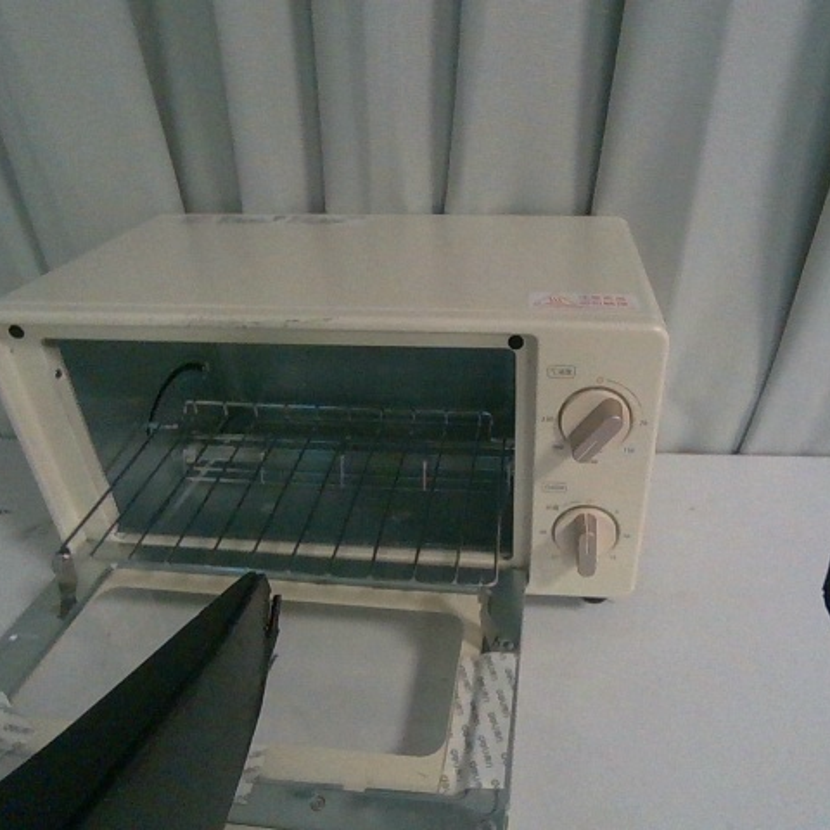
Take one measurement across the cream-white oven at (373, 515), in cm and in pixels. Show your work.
Real span ~ 36.0 cm
Edge pixels: (36, 477), (644, 546)
Span in pixels = sqrt((644 - 36)**2 + (546 - 477)**2) = 612 px
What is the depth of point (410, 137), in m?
0.474
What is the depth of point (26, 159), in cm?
48.7
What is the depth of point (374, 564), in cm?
43.4
